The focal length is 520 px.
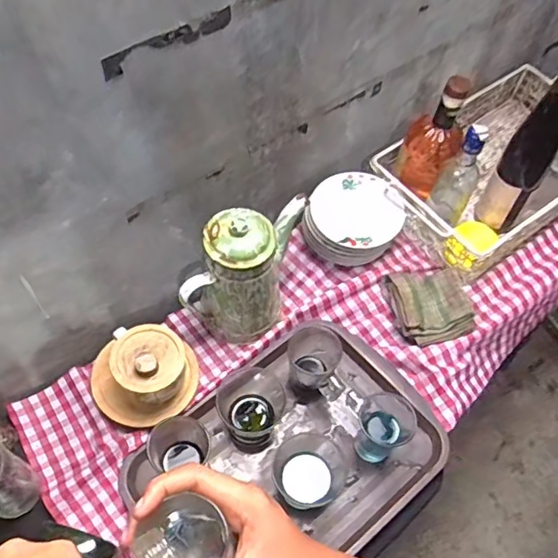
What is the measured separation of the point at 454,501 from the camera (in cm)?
141.8

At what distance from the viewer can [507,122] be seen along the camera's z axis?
1112 millimetres

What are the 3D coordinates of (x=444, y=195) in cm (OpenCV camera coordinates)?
(27.3, -13.1, 91.0)

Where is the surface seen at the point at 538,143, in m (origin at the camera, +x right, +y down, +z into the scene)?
(0.374, -0.189, 0.810)

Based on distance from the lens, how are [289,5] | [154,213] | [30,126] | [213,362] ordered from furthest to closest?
1. [213,362]
2. [154,213]
3. [289,5]
4. [30,126]

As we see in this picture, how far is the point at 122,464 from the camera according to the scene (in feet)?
2.315

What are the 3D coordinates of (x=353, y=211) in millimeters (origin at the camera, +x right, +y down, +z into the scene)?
(119, -102, 881)

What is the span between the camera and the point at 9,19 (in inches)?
17.28

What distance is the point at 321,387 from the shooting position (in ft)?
2.475

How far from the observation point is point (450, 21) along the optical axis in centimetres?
85.1

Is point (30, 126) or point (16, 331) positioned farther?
point (16, 331)

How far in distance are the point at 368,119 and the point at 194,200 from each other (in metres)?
0.328

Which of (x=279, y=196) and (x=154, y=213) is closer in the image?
(x=154, y=213)

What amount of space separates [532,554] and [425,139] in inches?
46.52

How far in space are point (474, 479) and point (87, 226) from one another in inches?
51.08

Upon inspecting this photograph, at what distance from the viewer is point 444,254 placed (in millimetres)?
888

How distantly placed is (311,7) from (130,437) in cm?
58.9

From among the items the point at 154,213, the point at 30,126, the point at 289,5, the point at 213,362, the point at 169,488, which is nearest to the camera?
the point at 169,488

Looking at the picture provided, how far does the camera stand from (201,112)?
644 mm

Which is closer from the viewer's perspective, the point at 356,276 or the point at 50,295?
the point at 50,295

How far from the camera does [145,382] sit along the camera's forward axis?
678 mm

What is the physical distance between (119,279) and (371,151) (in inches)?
19.32

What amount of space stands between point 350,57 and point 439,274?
0.354 m
